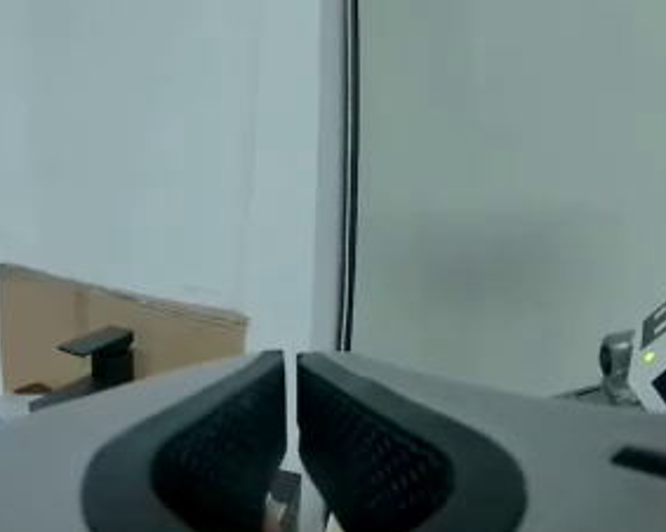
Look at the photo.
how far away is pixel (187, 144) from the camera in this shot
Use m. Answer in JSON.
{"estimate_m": 0.50}
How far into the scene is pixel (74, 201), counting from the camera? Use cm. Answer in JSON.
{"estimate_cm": 55}
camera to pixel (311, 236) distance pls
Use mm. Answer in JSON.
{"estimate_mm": 458}
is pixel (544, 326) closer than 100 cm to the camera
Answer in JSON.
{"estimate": true}
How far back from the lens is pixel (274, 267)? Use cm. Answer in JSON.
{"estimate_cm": 47}
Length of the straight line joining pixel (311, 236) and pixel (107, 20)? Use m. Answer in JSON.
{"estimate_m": 0.61}
